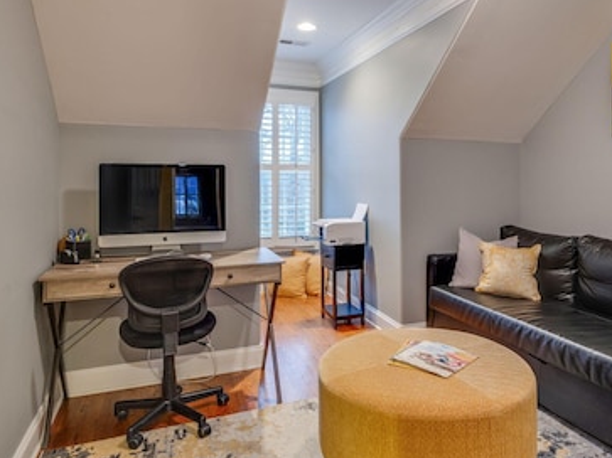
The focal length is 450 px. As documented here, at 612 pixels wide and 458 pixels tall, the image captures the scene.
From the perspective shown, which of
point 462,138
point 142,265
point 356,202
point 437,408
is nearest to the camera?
point 437,408

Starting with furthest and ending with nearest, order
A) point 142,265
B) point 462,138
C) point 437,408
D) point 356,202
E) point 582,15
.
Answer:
point 356,202 → point 462,138 → point 582,15 → point 142,265 → point 437,408

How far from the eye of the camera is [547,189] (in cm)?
346

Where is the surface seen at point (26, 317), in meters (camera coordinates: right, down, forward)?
(-1.26, 0.39, 2.28)

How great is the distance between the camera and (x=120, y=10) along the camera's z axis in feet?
7.57

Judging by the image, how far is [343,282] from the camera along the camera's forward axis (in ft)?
15.4

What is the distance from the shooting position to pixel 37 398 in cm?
247

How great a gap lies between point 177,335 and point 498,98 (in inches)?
108

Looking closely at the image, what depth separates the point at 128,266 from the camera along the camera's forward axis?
2285 mm

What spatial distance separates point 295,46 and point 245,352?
2957 millimetres

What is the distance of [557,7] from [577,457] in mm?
2580

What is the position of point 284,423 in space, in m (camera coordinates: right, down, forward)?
(-0.09, 0.99, 2.45)

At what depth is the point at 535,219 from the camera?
3587 millimetres

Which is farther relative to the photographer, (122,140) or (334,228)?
(334,228)

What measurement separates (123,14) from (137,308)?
1.47m

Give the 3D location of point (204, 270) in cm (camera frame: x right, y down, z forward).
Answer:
(-49, 20, 239)

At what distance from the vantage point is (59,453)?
2331 mm

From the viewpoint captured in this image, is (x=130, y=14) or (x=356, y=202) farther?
(x=356, y=202)

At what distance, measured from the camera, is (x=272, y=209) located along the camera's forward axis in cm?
536

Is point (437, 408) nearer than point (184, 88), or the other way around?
point (437, 408)

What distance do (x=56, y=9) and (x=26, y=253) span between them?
117cm

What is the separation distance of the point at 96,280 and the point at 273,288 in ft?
3.02

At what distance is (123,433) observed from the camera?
249 cm
